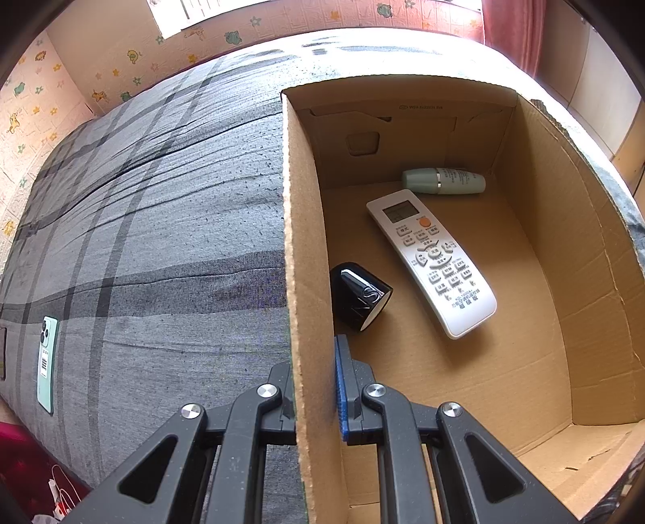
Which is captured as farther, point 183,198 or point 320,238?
point 183,198

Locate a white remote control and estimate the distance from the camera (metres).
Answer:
[431,258], 0.168 metres

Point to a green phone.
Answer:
(46, 363)

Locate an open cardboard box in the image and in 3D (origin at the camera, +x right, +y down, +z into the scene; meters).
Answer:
[300,242], at (-0.006, -0.014, 0.094)

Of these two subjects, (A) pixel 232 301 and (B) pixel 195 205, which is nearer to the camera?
(A) pixel 232 301

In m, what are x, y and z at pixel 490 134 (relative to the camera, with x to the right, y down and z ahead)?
(0.171, -0.143, 0.170)

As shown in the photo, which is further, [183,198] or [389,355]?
[183,198]

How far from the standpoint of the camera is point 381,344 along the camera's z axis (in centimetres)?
17.0

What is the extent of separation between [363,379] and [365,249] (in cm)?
13.3

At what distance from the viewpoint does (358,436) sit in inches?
2.62

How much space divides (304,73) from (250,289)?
455 mm

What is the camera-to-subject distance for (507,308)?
16.1cm

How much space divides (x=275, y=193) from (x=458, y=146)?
0.194 metres

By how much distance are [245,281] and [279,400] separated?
0.145 metres

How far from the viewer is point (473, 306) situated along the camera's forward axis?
144 mm

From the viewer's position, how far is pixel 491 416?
13.1cm

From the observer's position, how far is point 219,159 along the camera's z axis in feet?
0.959

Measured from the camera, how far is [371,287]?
6.19 inches

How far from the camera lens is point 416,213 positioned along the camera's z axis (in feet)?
0.628

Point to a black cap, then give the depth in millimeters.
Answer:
(359, 296), 155 millimeters

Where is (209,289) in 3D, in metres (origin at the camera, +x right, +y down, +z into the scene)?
(-0.098, 0.009, 0.210)

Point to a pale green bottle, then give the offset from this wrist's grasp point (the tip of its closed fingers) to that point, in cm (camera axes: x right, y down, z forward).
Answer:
(444, 181), offset (11.6, -12.4, 6.4)
